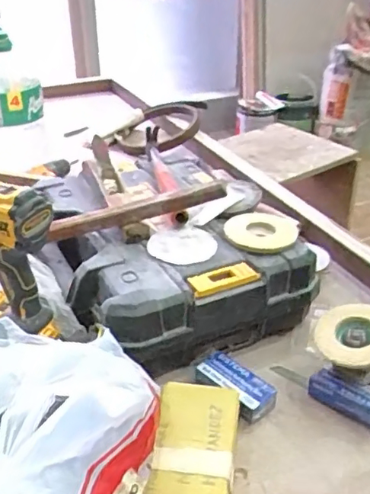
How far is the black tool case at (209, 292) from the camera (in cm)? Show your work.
Opposite edges: (77, 319), (317, 264)
True span: about 34.0 cm
Apparent span = sqrt((317 - 77)^2 + (319 - 264)^2) = 246 px
Focal length: about 560 px
Distance from the camera = focal length * true span / apparent span = 560 * 34.0 / 246 = 77.4 cm
